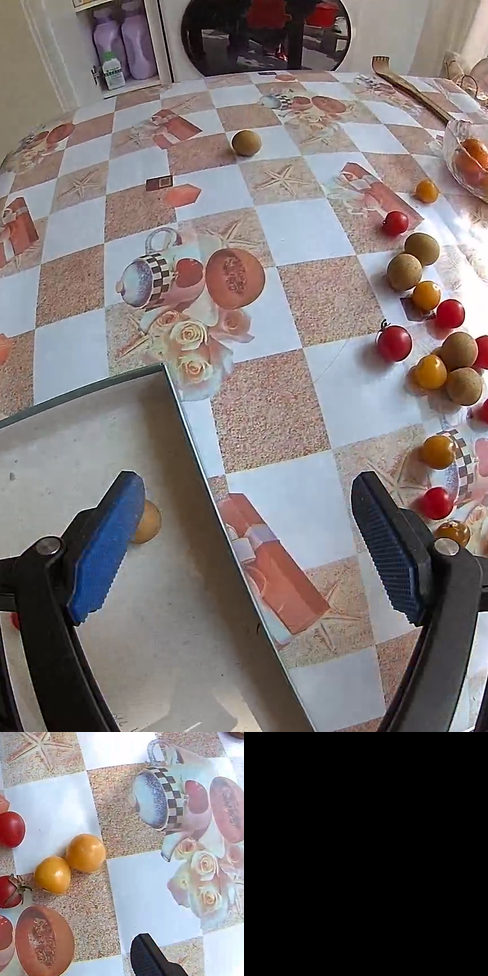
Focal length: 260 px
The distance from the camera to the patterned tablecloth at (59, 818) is 17.4 cm.
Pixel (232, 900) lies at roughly 18.4 cm from the camera.
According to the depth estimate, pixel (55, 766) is 17.9 cm from the camera.
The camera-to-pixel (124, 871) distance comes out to 17.5 cm.
